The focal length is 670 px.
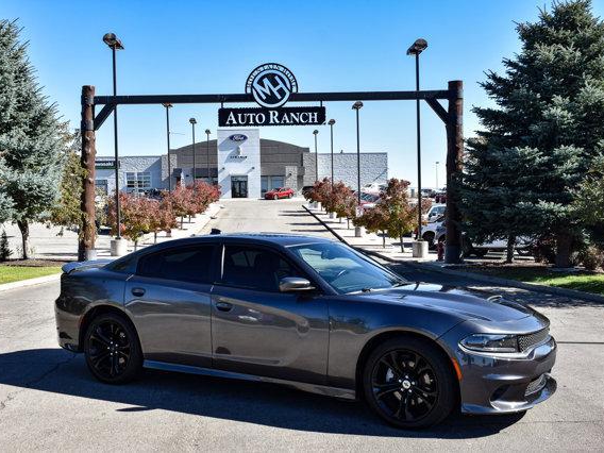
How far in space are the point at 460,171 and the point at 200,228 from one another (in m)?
24.8

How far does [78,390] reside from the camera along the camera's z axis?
662cm

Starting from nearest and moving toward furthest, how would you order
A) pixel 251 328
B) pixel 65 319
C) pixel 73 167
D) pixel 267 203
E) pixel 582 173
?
pixel 251 328, pixel 65 319, pixel 582 173, pixel 73 167, pixel 267 203

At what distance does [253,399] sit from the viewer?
20.6 feet

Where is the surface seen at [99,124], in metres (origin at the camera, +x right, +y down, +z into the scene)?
(-6.32, -3.17, 20.94)

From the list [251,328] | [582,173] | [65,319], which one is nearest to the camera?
[251,328]

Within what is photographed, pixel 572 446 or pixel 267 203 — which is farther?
pixel 267 203

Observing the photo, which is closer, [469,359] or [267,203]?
[469,359]

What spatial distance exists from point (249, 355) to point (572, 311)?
818 centimetres

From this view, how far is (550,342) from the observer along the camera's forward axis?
5594 millimetres

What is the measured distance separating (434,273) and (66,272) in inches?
563

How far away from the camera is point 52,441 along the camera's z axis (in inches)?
203

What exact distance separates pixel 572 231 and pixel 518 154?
95.7 inches

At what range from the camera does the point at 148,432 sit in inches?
211

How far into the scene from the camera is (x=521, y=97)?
1832 cm

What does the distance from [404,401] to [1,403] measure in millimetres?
3730

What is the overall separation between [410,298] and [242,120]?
15832mm

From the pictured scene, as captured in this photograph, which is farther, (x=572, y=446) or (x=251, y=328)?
(x=251, y=328)

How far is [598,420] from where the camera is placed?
561 centimetres

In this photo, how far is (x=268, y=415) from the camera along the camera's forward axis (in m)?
5.79

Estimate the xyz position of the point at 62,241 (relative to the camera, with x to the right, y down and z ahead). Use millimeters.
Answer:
(-12949, 832, 36222)

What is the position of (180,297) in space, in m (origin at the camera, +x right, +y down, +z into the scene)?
(-1.15, 0.67, 6.37)

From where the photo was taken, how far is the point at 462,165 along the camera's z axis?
21.1 metres
